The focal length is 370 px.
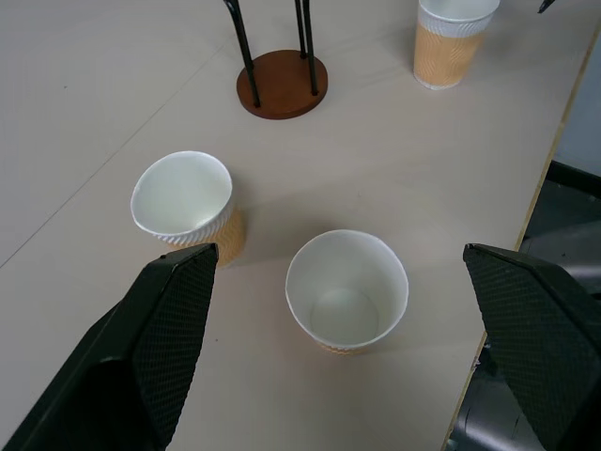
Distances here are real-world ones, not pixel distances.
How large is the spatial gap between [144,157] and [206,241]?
0.187m

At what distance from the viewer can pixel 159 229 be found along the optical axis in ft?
0.914

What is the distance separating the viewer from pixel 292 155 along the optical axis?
383 millimetres

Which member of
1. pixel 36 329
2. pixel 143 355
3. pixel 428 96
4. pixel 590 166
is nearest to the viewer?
pixel 143 355

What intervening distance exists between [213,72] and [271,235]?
242 millimetres

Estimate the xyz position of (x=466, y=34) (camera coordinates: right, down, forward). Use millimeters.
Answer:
(153, -179, 338)

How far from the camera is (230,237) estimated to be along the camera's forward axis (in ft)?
0.975

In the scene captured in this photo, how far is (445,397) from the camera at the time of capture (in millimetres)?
268

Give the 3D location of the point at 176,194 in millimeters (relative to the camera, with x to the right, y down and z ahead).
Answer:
(-102, -27, 301)

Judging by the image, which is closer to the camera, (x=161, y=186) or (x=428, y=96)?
(x=161, y=186)

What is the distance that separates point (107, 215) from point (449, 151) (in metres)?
0.347

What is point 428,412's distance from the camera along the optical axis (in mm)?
265

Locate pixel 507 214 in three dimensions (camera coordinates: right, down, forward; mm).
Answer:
(184, -11, 327)

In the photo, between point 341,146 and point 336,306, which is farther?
point 341,146

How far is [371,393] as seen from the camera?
0.900 ft

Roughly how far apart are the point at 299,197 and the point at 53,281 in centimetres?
24.3

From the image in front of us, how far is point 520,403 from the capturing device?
0.254ft

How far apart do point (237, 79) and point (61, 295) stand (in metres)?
0.301

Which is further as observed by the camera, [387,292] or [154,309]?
[387,292]

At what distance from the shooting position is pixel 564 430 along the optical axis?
6.6cm

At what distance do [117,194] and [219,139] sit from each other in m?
0.121

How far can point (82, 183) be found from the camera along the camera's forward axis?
0.393 metres

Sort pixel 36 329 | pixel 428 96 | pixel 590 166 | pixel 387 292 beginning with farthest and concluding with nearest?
pixel 590 166
pixel 428 96
pixel 36 329
pixel 387 292
